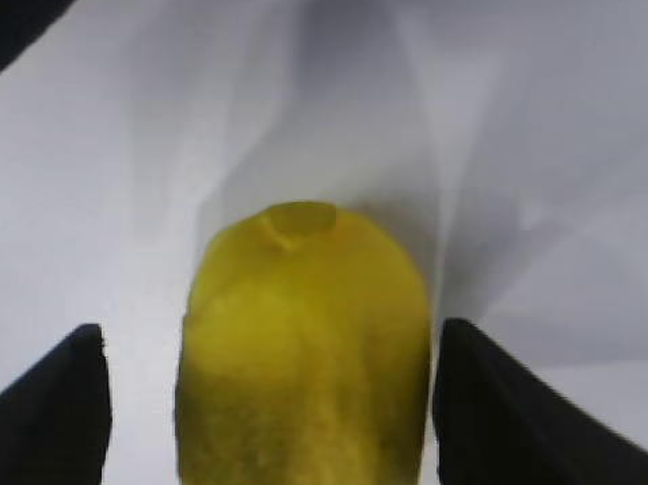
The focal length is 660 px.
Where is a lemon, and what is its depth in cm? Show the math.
Location: (304, 386)
Opposite edges: (176, 389), (427, 389)
Span in the image = 427 - 176 = 251 px
True span ~ 3.9 cm
Depth = focal length * true span / span in the image = 660 * 3.9 / 251 = 10.3 cm
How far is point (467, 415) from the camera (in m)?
0.10
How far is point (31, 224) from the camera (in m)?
0.15
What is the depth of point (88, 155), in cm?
14.4
